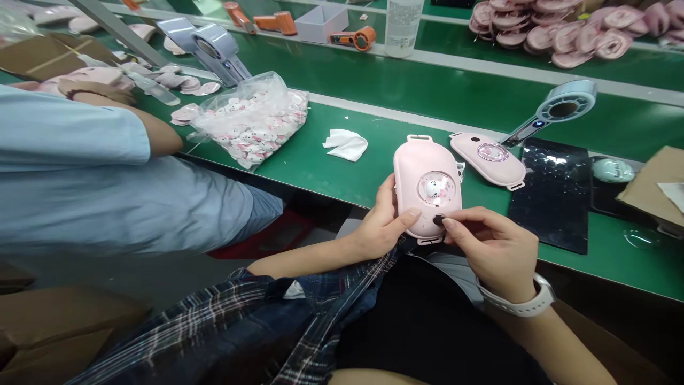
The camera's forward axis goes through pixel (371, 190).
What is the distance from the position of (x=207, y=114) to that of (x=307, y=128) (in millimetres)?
230

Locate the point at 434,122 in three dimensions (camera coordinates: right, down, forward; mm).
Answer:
(156, -223, 410)

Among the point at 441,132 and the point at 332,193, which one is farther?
the point at 441,132

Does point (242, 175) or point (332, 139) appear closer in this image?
point (332, 139)

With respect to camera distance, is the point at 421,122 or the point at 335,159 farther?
the point at 421,122

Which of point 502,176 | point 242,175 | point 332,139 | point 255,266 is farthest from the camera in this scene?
point 242,175

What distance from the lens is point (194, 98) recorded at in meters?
0.457

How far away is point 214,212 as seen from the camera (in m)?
0.401

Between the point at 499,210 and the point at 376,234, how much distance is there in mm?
273

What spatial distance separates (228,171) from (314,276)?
0.532 m

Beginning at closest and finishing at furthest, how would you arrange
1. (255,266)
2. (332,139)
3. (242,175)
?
(255,266)
(332,139)
(242,175)

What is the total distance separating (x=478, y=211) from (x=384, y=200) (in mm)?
105

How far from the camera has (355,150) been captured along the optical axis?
1.188 feet

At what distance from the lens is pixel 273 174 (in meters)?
0.356

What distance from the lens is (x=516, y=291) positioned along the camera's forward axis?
6.30 inches

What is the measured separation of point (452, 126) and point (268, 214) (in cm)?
59.5

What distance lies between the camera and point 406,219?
0.610 ft

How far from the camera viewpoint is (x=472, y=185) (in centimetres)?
33.6

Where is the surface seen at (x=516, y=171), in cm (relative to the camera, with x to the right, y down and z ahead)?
(28.7, -4.9, 32.8)

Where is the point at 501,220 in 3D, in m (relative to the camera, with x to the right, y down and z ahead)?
(0.133, 0.040, 0.170)

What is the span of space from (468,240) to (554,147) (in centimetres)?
41.4

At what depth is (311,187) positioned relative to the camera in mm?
342

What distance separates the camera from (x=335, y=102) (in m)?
0.450
